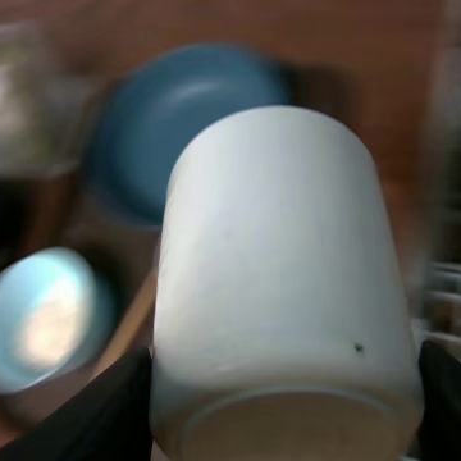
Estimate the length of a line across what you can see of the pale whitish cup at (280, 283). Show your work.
Physical size ≈ 5.5 cm
Opposite edges: (159, 283), (401, 283)
Size in the image = 401 − 159 = 242 px
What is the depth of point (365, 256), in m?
0.092
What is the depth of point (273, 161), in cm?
9.9
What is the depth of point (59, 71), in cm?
55.2
